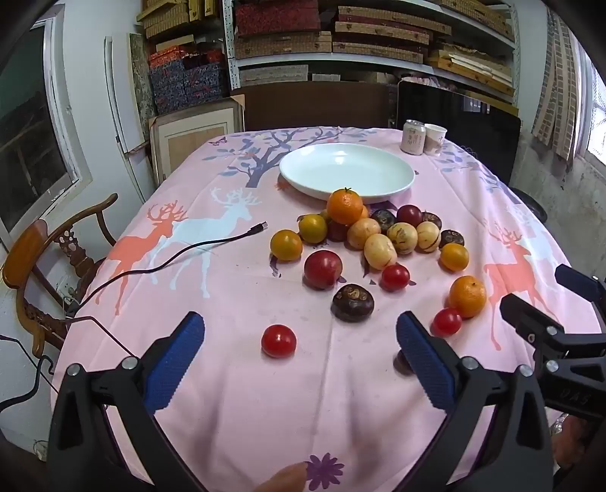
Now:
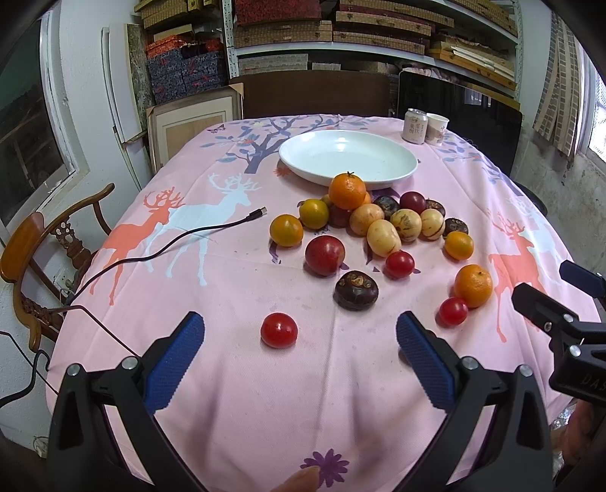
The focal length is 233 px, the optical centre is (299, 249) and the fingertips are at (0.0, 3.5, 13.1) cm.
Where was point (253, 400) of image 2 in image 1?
[253, 407]
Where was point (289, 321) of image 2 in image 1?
[288, 332]
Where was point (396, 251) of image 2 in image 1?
[392, 264]
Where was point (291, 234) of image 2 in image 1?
[290, 249]
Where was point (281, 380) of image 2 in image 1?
[280, 388]
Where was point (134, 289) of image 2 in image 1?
[139, 300]
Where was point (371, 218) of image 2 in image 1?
[368, 233]
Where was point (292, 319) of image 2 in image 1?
[291, 331]
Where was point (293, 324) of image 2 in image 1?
[292, 335]
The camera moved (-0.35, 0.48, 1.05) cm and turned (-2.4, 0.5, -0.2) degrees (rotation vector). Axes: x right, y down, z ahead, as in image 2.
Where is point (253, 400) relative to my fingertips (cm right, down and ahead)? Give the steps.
In image 1: (253, 407)
Lens distortion: too large to triangulate
Depth by eye ≈ 15.5 cm
Right of the camera ≈ -3.6 cm
Down from the camera ≈ 12.0 cm
Offset = (right, down, depth) − fingertips = (-3.6, 12.0, 15.5) − (0.0, 3.5, 13.1) = (-3.6, 8.5, 2.4) cm
If I closed now, would that point be between the fingertips? no
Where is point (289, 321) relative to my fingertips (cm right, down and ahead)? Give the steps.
In image 1: (288, 332)
Lens distortion: small
With the camera's turn undone = (288, 332) rotated by (2.4, -0.5, 0.2) degrees = (286, 321)
Parallax in x = 286 − 289 = -3 px, too small to triangulate
Depth by eye ≈ 18.7 cm
Right of the camera = (x − centre x) × depth ÷ focal length = (289 − 299) × 18.7 ÷ 233 = -0.8 cm
Down from the camera = (y − centre y) × depth ÷ focal length = (321 − 249) × 18.7 ÷ 233 = 5.8 cm
Offset = (right, down, depth) − fingertips = (-0.8, 5.8, 18.7) − (0.0, 3.5, 13.1) = (-0.8, 2.3, 5.6) cm
If I closed now, would that point be between the fingertips? no
